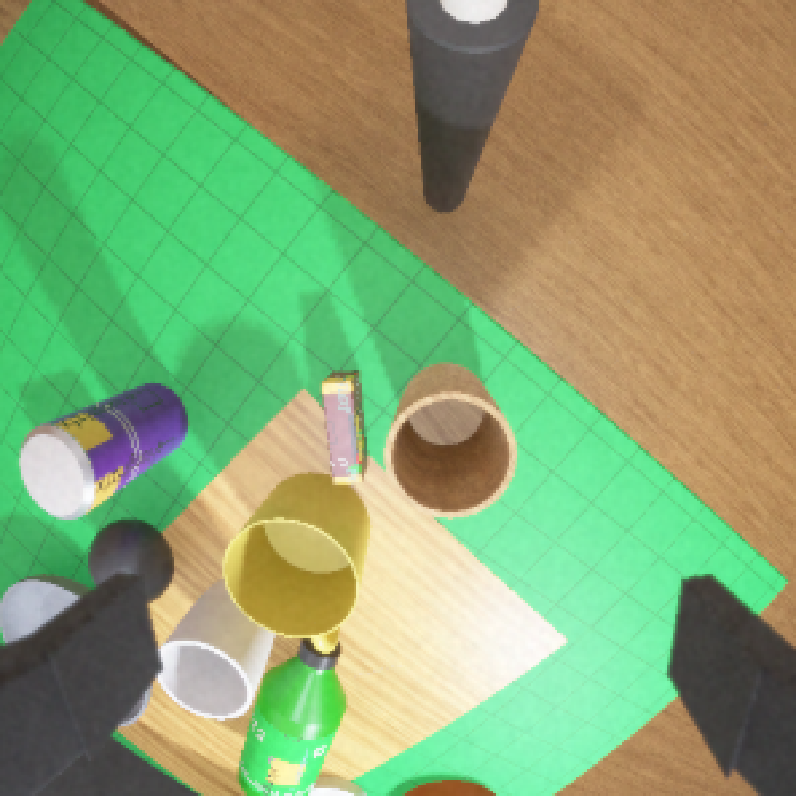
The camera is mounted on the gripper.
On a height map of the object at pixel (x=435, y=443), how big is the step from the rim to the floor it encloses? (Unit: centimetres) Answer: 10.7 centimeters
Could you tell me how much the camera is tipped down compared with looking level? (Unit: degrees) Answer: 78 degrees
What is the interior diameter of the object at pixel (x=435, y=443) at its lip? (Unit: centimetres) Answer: 5.7 centimeters
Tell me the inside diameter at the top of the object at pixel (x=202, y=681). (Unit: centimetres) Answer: 6.3 centimeters
